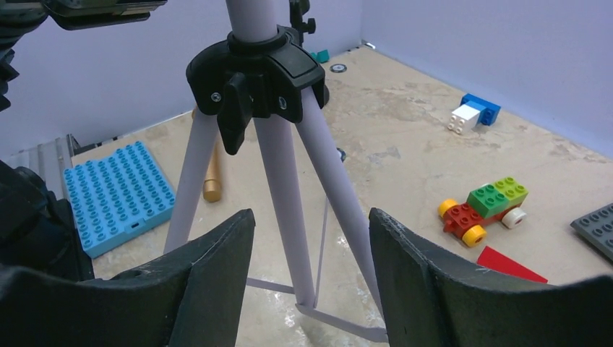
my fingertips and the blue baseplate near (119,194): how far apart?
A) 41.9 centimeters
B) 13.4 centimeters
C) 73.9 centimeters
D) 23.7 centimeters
A)
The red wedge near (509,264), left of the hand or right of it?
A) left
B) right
B)
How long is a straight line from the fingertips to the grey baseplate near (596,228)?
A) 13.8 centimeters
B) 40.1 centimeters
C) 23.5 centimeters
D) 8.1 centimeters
B)
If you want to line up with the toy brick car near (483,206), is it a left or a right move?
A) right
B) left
A)
